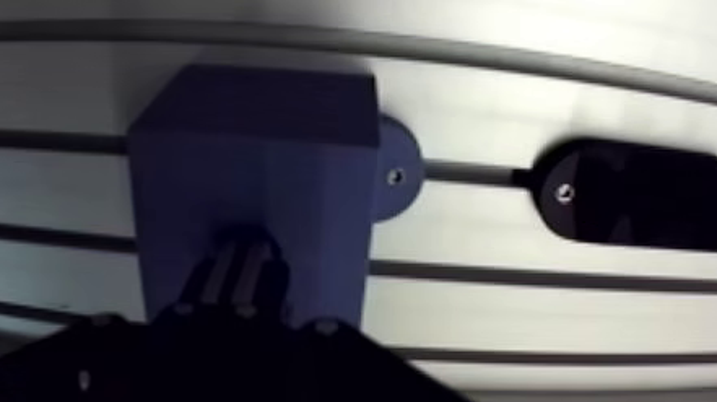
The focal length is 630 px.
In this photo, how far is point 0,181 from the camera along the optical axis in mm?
257

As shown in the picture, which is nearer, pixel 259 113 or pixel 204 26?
pixel 259 113

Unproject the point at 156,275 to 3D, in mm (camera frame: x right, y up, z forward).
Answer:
(-65, -24, 194)

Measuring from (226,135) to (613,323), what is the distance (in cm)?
22.0

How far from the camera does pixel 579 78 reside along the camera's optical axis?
0.238m

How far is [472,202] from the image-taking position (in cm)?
26.1

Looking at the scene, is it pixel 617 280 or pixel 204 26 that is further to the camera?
pixel 617 280

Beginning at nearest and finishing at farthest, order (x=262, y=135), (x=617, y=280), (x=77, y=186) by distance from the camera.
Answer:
1. (x=262, y=135)
2. (x=77, y=186)
3. (x=617, y=280)

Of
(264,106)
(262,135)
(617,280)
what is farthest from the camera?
(617,280)

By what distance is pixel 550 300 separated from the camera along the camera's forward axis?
11.26 inches

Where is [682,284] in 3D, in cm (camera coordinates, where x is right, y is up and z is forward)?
(16.7, -4.3, 28.9)

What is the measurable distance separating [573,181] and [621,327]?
0.331 feet

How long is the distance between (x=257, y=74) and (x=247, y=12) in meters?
0.024

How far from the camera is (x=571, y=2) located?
22.0 cm

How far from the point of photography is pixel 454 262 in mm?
275

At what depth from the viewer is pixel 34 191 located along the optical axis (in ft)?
0.850

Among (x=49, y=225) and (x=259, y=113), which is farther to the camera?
(x=49, y=225)

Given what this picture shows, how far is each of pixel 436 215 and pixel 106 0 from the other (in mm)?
162

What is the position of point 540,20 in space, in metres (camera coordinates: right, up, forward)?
(0.069, 0.069, 0.224)

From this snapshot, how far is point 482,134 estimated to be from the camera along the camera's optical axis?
24.6 cm

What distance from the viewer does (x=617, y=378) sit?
31.4 cm

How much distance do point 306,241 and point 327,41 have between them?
0.087m

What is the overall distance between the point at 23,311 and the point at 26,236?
0.052 m
